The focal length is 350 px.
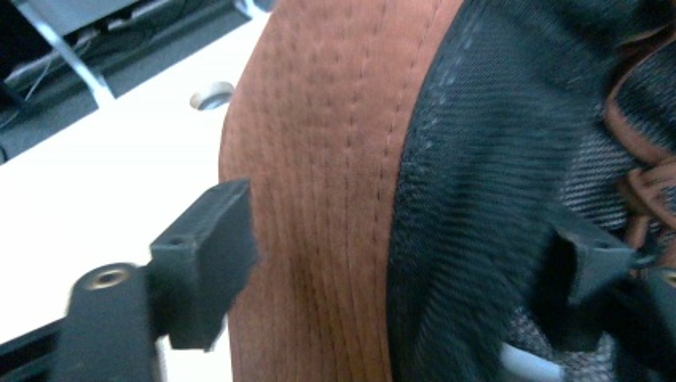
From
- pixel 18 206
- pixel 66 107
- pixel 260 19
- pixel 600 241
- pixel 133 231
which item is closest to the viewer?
pixel 600 241

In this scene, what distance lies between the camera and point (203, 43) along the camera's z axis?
159.1 centimetres

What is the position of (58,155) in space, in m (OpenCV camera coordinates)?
(-0.288, -0.037, 0.353)

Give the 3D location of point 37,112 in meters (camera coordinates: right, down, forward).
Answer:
(-1.293, -0.341, 1.477)

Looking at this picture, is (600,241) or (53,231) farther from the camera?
(53,231)

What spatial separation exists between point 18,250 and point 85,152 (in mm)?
108

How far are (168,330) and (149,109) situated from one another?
366mm

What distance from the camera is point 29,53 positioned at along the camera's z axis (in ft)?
4.98

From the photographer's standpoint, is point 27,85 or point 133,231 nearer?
point 133,231

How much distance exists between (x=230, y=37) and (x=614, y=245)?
44.9 centimetres

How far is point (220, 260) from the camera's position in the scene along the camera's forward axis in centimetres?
7.7

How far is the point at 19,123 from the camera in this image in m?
1.45

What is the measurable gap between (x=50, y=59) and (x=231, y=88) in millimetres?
1794

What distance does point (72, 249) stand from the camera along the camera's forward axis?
28.3 centimetres

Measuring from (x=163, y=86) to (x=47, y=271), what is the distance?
219 mm

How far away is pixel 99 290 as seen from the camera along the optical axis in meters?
0.06

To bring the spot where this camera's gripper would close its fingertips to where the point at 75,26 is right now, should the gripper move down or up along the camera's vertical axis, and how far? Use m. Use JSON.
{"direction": "up", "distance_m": 0.636}

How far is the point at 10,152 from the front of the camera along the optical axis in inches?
53.17

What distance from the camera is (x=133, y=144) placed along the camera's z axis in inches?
13.58

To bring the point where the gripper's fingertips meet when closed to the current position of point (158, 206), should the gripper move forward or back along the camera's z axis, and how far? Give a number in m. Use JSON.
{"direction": "forward", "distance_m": 0.181}

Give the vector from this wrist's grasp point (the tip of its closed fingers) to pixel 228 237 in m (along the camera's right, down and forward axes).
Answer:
(-0.035, 0.004, -0.032)

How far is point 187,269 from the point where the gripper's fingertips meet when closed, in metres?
0.06

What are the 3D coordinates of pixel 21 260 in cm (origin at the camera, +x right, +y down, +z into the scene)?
(-26.3, 5.7, 28.5)

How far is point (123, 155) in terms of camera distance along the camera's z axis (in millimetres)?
338

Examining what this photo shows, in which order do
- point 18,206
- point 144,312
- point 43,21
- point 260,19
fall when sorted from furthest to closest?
point 43,21
point 260,19
point 18,206
point 144,312

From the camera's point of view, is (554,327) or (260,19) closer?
(554,327)

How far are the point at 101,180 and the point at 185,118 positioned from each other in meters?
0.10
